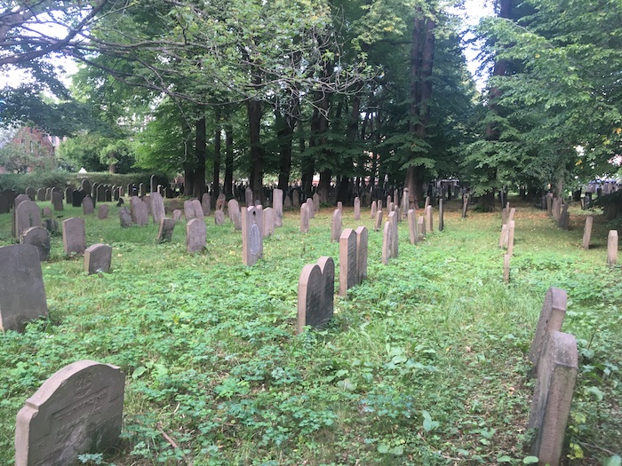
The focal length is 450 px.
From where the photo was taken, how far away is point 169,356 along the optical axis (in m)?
4.29

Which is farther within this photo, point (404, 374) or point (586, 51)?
point (586, 51)

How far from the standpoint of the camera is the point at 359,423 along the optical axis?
10.6ft

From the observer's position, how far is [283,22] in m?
11.4

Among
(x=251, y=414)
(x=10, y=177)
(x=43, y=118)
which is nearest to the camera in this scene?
(x=251, y=414)

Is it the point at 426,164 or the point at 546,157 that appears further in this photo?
the point at 426,164

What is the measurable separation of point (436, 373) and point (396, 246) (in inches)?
232

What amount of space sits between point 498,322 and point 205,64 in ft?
28.6

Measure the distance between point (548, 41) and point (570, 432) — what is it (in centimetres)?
1095

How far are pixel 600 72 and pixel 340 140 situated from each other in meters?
14.2

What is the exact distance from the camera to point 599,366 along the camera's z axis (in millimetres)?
3805

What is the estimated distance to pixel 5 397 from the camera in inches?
135

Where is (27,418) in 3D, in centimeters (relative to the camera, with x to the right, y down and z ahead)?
(-155, 102, 246)

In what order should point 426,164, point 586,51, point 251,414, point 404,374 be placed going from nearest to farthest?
point 251,414, point 404,374, point 586,51, point 426,164

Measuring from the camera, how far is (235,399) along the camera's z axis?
11.4 ft

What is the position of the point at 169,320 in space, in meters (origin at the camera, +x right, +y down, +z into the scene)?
(-1.62, 1.01, 5.12)

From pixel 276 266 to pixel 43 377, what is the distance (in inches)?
192

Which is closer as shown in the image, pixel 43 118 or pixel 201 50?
pixel 201 50

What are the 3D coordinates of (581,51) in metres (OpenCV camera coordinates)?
(6.47, -4.34, 10.72)

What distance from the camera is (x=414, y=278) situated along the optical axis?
7414mm

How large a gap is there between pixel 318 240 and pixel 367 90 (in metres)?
17.5

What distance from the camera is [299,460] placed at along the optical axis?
2834 mm

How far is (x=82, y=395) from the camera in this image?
108 inches
